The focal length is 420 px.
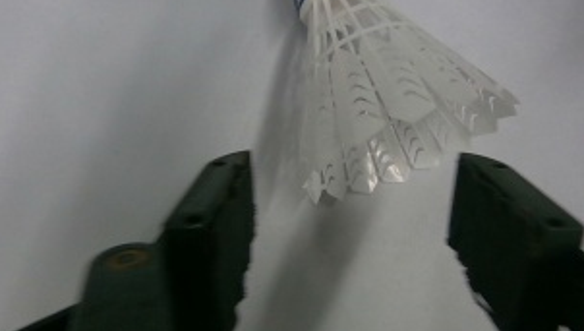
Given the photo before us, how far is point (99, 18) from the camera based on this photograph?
14.9cm

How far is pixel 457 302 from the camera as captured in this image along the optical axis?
14.7 centimetres

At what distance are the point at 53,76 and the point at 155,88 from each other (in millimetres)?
35

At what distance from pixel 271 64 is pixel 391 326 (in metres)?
0.102

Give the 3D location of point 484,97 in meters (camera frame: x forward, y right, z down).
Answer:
(0.146, 0.068, -0.024)

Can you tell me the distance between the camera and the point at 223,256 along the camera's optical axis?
0.077 metres

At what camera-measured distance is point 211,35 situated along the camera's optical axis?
15.0cm

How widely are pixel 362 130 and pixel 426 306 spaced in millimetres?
80

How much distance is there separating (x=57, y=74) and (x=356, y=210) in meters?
0.114

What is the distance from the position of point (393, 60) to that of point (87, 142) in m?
0.106

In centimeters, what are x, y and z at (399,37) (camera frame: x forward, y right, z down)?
(11.2, 2.9, -3.4)

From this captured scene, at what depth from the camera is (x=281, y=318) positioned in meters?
0.147

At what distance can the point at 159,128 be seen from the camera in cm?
14.8

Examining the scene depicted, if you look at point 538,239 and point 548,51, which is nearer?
point 538,239

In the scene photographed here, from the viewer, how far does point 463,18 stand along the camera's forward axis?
15.0 cm

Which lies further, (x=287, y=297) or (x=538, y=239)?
(x=287, y=297)

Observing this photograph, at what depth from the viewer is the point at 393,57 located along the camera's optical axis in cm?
10.9

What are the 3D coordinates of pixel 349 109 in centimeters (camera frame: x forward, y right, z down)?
(10.6, 1.5, -1.4)

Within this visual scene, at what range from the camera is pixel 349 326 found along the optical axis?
14.7 cm

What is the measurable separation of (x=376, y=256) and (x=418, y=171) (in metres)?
0.034
